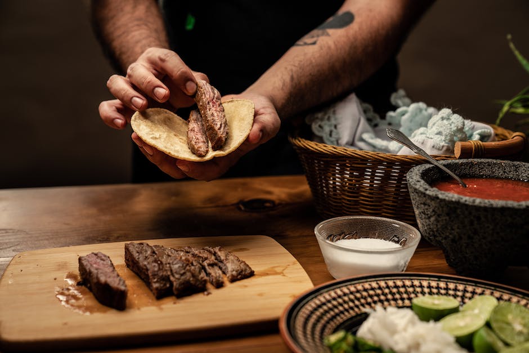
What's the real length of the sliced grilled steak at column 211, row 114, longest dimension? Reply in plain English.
I'd put the sliced grilled steak at column 211, row 114 at 7.8 centimeters.
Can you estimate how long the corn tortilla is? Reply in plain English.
Roughly 12.8 centimeters.
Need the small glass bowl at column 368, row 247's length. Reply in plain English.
Approximately 9.7 centimeters.
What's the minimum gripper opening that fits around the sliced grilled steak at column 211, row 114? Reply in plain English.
Just about 2.5 centimeters.
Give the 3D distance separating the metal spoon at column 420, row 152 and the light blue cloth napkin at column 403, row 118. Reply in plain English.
They're about 12.5 centimeters apart.
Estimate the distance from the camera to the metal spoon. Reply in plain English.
81.6 centimeters or so.
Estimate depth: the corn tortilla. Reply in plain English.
90.8 centimeters, roughly.
